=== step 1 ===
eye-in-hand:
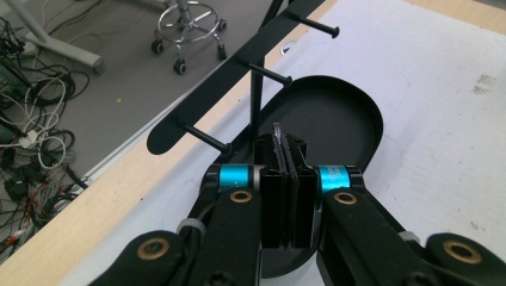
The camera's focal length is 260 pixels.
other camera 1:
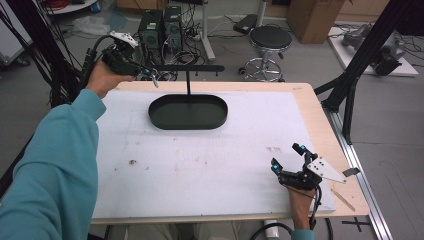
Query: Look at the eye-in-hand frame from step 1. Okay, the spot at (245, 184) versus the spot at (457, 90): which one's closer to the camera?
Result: the spot at (245, 184)
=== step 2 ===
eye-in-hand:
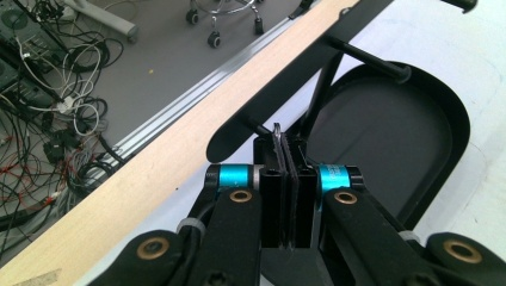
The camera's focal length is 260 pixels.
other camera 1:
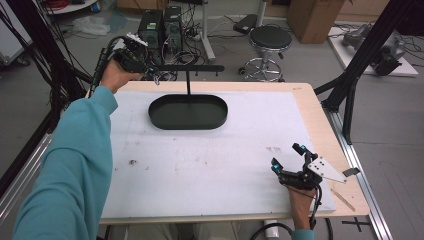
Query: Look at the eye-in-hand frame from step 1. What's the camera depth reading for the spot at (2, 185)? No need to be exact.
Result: 107 centimetres
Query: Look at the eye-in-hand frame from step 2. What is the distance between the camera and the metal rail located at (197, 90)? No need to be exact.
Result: 123 centimetres
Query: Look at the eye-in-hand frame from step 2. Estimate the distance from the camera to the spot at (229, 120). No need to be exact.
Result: 11 centimetres
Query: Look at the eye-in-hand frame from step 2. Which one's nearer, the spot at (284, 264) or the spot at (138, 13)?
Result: the spot at (284, 264)
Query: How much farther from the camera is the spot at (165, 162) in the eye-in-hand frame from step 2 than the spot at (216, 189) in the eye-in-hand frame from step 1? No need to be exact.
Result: 24 centimetres
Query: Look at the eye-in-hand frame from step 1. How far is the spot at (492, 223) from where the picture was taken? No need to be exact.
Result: 30 centimetres
